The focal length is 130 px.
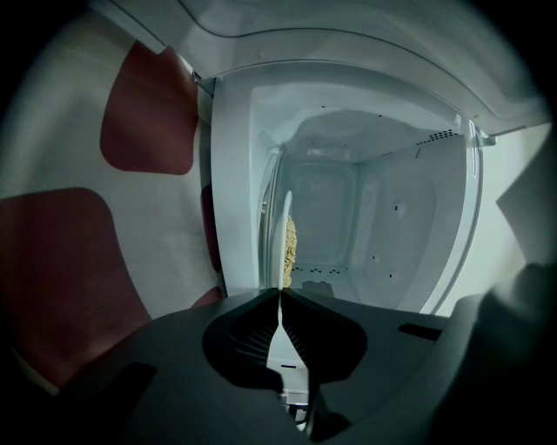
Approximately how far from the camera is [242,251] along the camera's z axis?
0.106 metres

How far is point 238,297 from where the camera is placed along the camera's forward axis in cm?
8.6

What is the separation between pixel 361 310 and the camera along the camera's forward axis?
57 mm

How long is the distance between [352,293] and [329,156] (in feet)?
1.047

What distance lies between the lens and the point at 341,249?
0.337 meters

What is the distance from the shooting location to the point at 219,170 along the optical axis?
0.084 meters

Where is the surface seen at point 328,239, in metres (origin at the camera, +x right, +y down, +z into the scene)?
(0.132, 0.046, 0.336)

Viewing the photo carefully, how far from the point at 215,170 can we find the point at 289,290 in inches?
4.23

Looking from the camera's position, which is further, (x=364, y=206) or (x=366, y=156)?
(x=364, y=206)

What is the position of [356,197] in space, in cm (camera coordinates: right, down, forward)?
(19.0, -6.0, 29.2)

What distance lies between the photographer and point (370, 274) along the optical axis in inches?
9.19

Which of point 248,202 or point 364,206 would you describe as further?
point 364,206

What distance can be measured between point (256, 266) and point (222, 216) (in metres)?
0.051

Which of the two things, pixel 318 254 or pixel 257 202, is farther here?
pixel 318 254

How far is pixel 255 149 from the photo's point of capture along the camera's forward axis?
0.319ft

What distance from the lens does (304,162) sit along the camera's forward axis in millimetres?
284

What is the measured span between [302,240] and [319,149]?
0.223 meters

